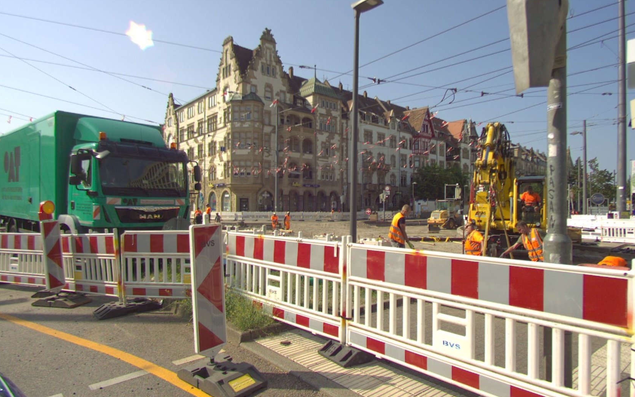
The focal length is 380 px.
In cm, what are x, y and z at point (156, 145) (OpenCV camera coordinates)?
(-405, -129, 954)

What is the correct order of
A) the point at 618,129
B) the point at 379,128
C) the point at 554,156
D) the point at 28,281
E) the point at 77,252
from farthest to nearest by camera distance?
1. the point at 379,128
2. the point at 618,129
3. the point at 28,281
4. the point at 77,252
5. the point at 554,156

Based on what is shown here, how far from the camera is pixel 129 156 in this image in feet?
25.8

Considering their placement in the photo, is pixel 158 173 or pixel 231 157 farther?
pixel 231 157

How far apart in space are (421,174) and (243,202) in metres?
33.4

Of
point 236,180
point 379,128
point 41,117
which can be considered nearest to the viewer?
point 41,117

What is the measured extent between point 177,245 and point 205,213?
230 centimetres

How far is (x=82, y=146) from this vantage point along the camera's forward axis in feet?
26.2

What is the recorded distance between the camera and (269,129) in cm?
5250

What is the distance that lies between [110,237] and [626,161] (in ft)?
86.5

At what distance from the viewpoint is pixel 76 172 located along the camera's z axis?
842cm

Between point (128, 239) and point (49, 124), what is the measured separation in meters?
5.39

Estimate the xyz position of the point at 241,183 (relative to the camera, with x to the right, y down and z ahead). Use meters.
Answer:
(-9.96, -1.91, 49.41)

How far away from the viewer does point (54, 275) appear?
8.52 meters

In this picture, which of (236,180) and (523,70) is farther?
(236,180)

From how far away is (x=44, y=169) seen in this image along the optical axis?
9.01 meters

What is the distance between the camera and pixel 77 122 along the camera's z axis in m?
8.86

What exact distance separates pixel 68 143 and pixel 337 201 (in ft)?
166

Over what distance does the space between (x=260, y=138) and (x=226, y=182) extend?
284 inches

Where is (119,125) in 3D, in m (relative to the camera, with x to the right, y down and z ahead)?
(-4.59, -1.65, 8.77)

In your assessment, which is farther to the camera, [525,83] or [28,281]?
[28,281]

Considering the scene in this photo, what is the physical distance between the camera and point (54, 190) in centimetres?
848

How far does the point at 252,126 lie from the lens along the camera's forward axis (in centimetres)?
4957
